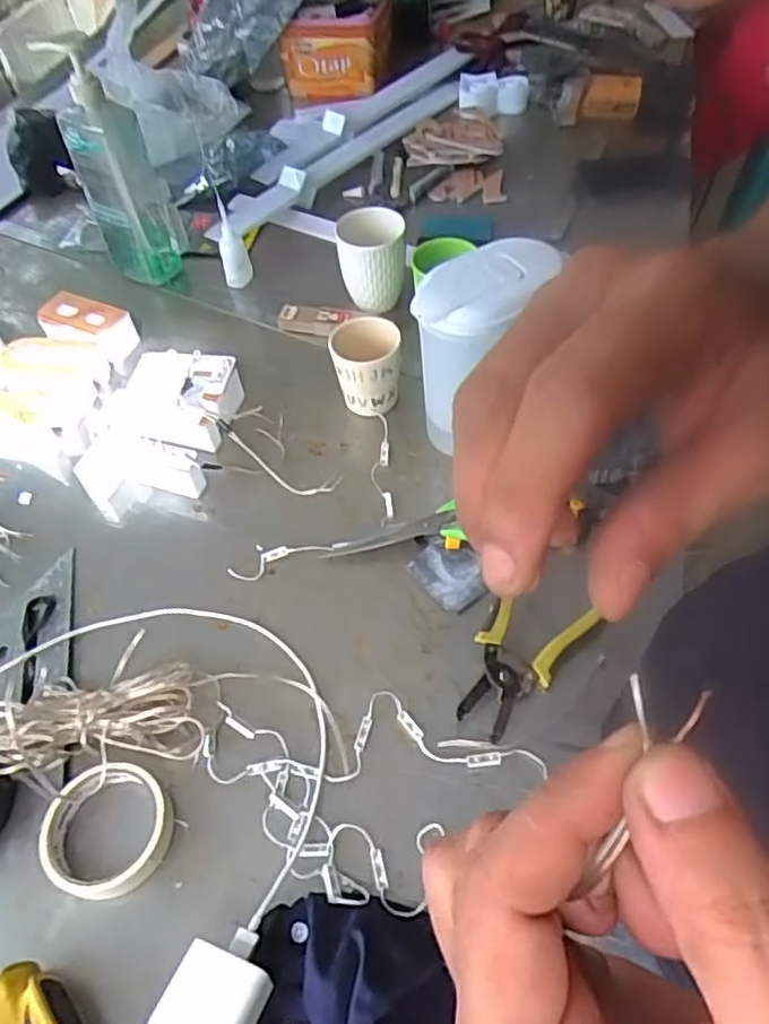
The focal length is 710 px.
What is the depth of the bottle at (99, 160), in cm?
84.9
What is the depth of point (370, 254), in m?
0.785
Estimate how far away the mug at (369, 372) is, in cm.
74.5
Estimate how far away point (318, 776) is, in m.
0.525
